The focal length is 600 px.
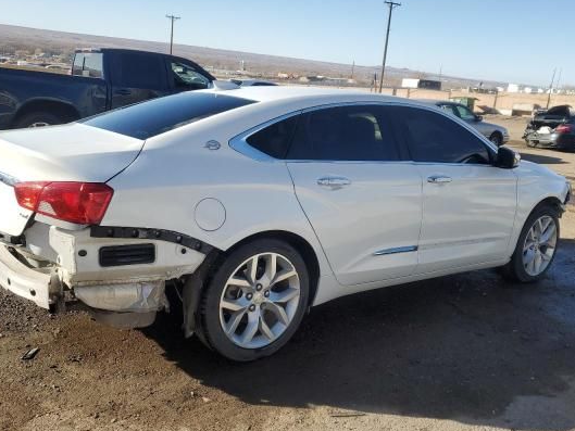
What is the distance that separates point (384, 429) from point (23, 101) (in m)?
7.79

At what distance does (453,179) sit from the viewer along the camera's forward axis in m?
4.58

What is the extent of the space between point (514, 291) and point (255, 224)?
9.92 ft

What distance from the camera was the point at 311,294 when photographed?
394 cm

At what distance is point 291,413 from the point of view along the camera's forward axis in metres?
3.20

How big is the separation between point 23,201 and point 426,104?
3066 mm

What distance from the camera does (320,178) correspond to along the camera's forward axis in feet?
12.4

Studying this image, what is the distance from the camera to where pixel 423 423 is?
3214 millimetres

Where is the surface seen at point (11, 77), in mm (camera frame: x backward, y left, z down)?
(-8818, 4102, -2051)

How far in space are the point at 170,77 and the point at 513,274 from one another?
23.1ft

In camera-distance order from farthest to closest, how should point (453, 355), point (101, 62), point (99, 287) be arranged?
point (101, 62) → point (453, 355) → point (99, 287)

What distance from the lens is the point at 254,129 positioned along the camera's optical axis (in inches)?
143

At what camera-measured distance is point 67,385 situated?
326 centimetres

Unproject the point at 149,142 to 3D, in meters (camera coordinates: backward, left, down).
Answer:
(-3.32, 0.77, -0.40)

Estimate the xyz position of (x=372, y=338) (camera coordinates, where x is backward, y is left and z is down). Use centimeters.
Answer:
(-420, -59, 85)

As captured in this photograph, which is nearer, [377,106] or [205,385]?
[205,385]

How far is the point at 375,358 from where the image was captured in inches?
153

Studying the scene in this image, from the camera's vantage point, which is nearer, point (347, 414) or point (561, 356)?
point (347, 414)

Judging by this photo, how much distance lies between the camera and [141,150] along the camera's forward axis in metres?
3.24

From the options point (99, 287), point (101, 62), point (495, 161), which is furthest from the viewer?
point (101, 62)

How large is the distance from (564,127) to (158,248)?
64.7 feet

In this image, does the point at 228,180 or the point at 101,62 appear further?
the point at 101,62

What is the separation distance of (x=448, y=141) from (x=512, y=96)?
239 feet
